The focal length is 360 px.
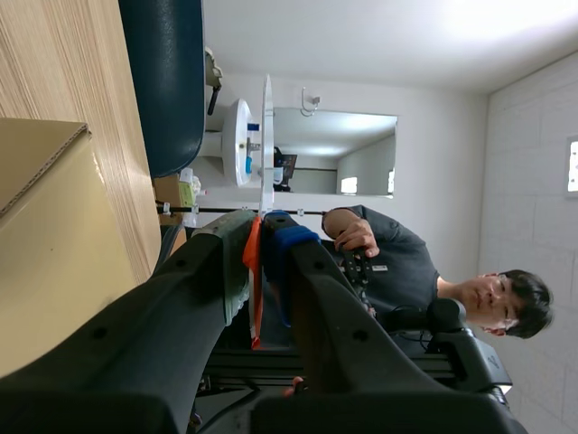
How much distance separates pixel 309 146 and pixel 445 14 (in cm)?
162.1

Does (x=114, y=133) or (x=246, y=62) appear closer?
(x=114, y=133)

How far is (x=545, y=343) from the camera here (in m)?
1.972

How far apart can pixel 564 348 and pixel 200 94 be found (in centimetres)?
223.9

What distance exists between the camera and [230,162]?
89.19 inches

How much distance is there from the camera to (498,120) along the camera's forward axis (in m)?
2.438

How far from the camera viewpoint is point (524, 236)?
2.167 meters

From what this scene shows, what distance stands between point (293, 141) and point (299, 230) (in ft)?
9.886

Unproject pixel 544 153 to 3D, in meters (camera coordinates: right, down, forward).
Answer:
(1.463, -0.361, 2.046)

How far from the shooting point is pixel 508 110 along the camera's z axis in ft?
7.715

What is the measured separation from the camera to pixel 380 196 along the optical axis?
2.575m

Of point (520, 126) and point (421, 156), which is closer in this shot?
point (520, 126)

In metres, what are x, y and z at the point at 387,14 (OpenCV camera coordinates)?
(0.451, -0.965, 1.691)

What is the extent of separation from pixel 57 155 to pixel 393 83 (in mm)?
2636

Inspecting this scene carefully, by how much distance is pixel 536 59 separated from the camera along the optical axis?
6.548 feet

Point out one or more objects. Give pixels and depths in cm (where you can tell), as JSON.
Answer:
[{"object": "disc", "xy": [268, 136]}, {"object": "person", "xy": [406, 272], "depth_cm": 104.8}]

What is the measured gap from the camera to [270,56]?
2.229 m

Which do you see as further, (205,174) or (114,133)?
(205,174)
